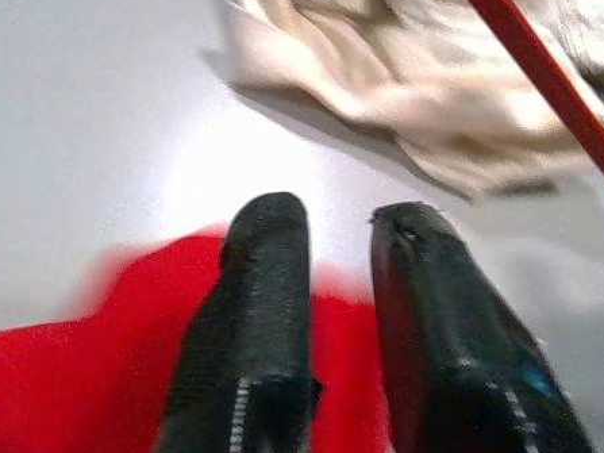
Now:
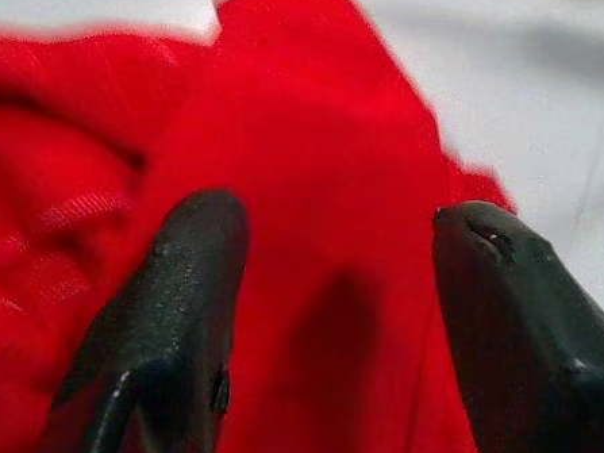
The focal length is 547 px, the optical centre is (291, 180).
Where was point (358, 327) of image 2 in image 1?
out of view
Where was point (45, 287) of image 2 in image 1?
out of view
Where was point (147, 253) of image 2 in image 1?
on the gripper
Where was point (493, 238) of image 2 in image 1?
on the gripper
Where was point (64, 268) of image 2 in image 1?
out of view
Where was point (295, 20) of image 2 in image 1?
hidden
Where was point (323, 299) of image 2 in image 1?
out of view
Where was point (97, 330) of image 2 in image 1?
on the gripper
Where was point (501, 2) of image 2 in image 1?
hidden
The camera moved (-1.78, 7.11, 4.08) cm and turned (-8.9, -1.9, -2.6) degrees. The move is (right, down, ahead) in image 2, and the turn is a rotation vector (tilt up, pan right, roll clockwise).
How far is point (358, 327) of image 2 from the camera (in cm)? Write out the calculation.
In image 1: out of view, so can't triangulate
Depth ~ 10.9 cm
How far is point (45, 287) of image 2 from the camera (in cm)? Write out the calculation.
In image 1: out of view, so can't triangulate
Depth ~ 11.7 cm
